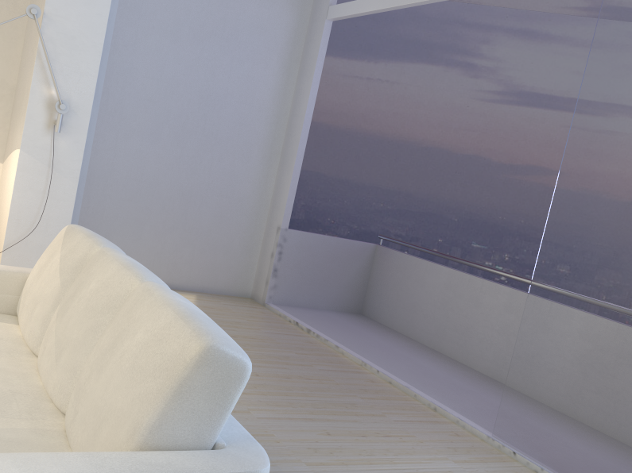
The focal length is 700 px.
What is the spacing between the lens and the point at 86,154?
4.90 m

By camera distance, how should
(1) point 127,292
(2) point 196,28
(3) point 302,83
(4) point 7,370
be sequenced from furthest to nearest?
(3) point 302,83 > (2) point 196,28 > (4) point 7,370 > (1) point 127,292

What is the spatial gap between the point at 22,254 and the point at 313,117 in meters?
6.56

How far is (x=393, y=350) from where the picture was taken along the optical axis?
19.3 ft

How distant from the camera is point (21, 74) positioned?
14.6 feet

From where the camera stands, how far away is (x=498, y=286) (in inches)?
226

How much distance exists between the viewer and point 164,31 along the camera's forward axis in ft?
20.3

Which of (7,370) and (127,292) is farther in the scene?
(7,370)

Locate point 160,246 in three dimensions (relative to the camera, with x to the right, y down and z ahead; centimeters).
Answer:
(-143, 9, 649)

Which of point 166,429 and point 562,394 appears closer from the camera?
point 166,429

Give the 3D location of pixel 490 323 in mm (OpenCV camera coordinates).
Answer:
(1426, 711, 5748)

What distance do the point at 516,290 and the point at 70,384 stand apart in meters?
4.10

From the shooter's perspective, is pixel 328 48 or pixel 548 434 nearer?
pixel 548 434

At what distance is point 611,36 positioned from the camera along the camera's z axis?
3834 millimetres

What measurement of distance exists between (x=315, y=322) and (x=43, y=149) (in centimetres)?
302

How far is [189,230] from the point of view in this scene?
6597 mm

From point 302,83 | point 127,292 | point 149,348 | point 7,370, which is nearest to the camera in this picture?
point 149,348

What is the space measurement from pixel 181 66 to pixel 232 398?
505 centimetres

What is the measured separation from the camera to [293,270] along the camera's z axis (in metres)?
6.83

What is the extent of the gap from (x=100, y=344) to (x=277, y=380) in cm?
241

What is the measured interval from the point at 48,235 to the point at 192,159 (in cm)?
247

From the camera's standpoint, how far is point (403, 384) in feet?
15.9

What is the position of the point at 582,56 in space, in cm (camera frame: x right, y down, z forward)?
(335, -226, 897)
